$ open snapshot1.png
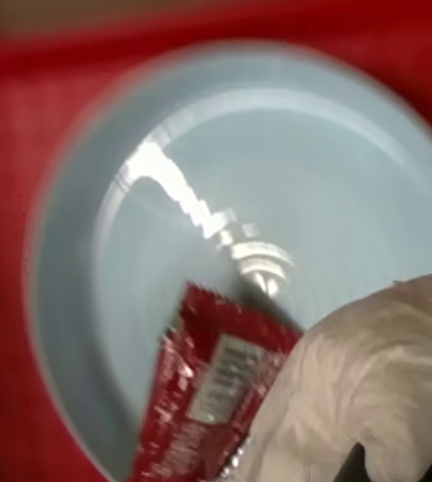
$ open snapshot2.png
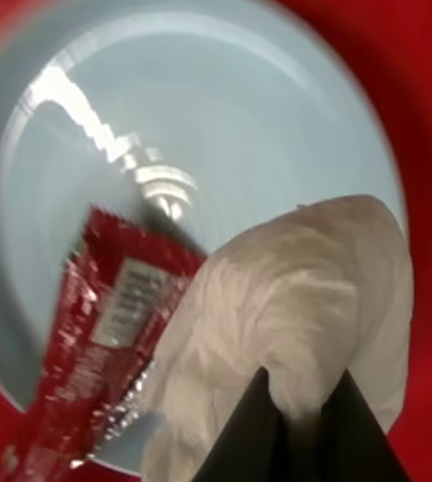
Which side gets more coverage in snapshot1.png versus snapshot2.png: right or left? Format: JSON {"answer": "left"}
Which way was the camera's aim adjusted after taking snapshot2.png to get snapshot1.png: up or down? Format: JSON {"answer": "up"}
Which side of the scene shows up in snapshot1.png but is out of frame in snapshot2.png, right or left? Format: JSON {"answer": "left"}
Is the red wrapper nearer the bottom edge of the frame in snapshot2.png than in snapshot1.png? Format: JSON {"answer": "no"}
